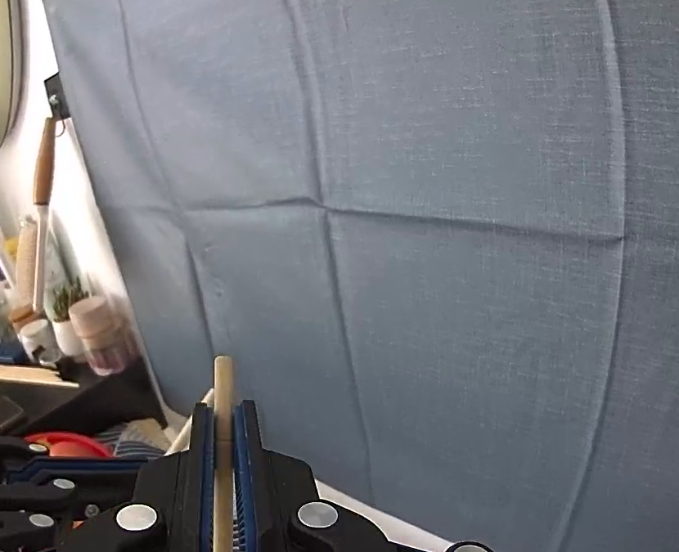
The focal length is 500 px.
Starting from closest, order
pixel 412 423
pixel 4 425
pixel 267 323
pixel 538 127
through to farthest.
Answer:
1. pixel 538 127
2. pixel 412 423
3. pixel 267 323
4. pixel 4 425

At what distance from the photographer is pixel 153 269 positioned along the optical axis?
0.561 meters

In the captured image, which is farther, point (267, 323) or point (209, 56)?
point (267, 323)

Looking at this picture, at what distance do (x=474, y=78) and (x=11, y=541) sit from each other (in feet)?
0.952

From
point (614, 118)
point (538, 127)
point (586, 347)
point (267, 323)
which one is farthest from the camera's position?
point (267, 323)

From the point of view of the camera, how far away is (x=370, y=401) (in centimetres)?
41.3

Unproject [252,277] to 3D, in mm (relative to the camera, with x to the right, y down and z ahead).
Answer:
(-78, 1, 446)

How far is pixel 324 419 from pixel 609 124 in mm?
354

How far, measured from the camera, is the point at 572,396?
29.2cm

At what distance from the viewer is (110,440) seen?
0.616 meters

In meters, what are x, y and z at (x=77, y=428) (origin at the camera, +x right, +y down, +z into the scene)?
(-0.357, 0.215, 0.609)

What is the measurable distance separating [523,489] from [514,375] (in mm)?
102

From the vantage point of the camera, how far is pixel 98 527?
0.066 m

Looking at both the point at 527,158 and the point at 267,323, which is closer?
the point at 527,158

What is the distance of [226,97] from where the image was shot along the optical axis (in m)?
0.376

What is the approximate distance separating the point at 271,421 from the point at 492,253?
1.091ft

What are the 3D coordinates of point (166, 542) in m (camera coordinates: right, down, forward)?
(-0.026, 0.043, 0.069)

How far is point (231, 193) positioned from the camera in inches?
16.39

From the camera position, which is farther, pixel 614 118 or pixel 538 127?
pixel 538 127

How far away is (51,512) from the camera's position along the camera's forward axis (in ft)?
0.389

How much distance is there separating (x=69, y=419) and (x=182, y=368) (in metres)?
0.183

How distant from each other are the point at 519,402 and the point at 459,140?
17.2 cm

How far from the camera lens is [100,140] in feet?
1.703
